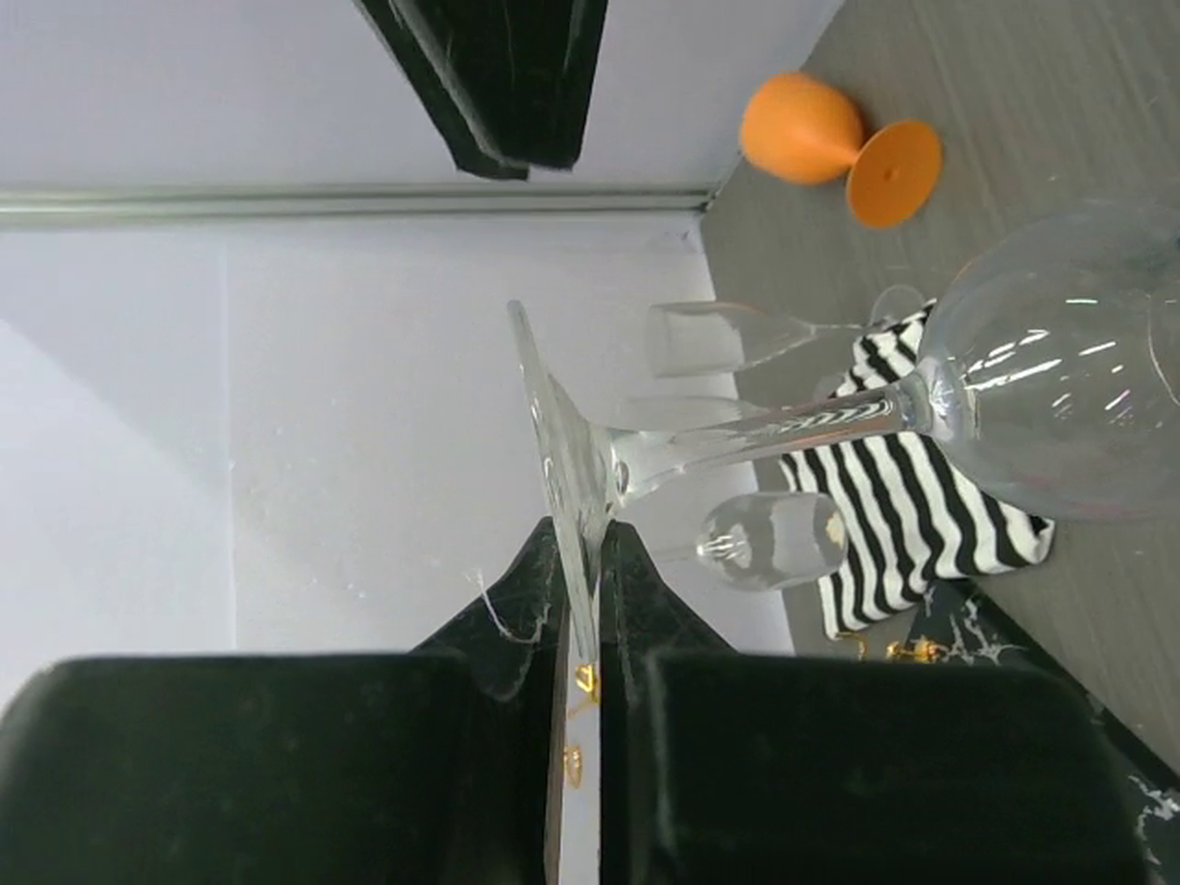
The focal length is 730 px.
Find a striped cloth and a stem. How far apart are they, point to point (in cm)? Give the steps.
Striped cloth: pixel (924, 526), depth ≈ 56.0 cm
Stem: pixel (649, 456), depth ≈ 13.5 cm
Difference in the image plane ≈ 25.6 cm
Depth difference = 56.0 − 13.5 = 42.5 cm
Straight-line distance = √(difference in the image plane² + depth difference²) = √(25.6² + 42.5²) = 49.6 cm
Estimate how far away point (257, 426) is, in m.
0.77
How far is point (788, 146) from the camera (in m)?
0.59
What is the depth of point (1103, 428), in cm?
12.5
